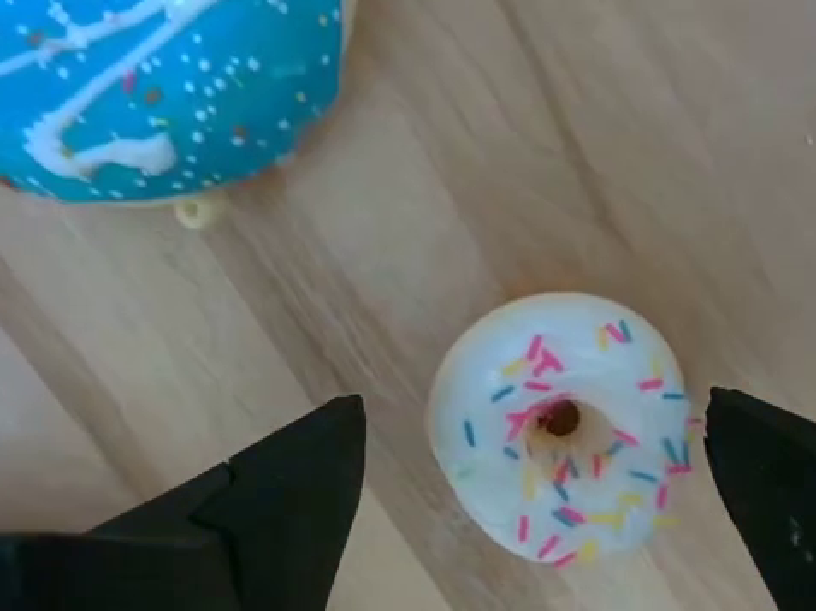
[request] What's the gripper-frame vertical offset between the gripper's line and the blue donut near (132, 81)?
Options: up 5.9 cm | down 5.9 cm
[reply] up 5.9 cm
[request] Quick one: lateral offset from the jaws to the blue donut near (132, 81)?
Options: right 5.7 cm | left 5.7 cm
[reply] left 5.7 cm
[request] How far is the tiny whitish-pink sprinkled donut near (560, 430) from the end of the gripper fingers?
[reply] 0.8 cm
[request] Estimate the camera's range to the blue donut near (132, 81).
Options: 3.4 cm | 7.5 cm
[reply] 7.5 cm
